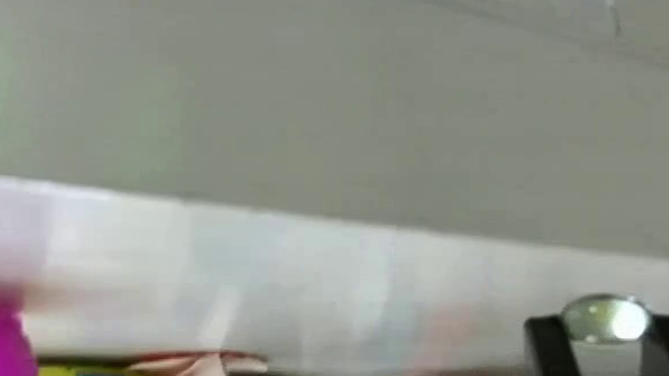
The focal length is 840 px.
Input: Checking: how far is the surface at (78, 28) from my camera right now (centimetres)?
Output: Its depth is about 17.2 cm.
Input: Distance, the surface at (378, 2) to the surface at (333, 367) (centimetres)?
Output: Roughly 28.1 cm.
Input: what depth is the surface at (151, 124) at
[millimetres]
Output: Close to 172 mm.
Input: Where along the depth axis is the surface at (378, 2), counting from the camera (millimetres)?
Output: Looks like 205 mm.
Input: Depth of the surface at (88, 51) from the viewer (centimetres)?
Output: 17.2 cm.
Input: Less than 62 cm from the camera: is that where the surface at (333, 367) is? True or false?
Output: true
